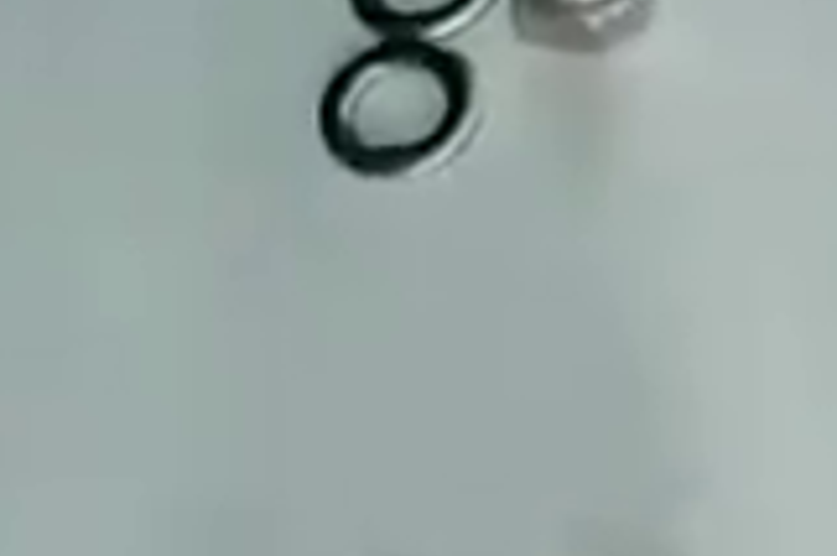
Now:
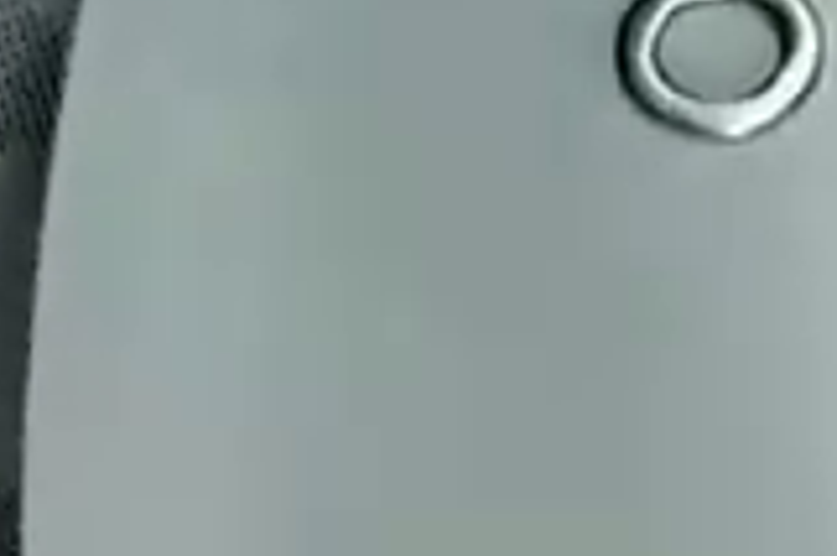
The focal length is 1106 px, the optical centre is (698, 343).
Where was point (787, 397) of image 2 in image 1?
[438, 384]
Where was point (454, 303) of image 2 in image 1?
[190, 319]
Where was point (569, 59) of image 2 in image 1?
[285, 121]
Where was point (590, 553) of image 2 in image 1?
[284, 509]
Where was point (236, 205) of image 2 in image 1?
[32, 246]
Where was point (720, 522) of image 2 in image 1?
[382, 483]
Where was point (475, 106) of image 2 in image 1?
[213, 163]
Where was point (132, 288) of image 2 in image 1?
out of view
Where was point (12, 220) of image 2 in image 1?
out of view
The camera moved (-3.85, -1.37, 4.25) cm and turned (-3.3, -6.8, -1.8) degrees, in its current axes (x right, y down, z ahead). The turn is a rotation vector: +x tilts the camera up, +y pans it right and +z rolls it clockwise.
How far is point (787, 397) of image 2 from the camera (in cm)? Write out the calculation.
Same point in image 1: (438, 384)
Lens distortion: small
Without the rotation = (438, 384) rotated by (3.3, 6.8, 1.8) degrees = (573, 314)
Disparity in x = 573 - 787 = -214 px
Pixels from centre = 573 - 698 = -125 px
Depth = (focal length · move right - pixels from centre · move ahead) / disparity = (1106 · (-3.85) - (-125) · 4.25) / (-214) = (-4258.1 - (-531.25)) / (-214) = -3726.85 / (-214) = 17.4 cm
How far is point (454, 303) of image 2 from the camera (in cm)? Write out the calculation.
Same point in image 1: (190, 319)
Lens distortion: too large to triangulate
Depth by eye ≈ 17.5 cm
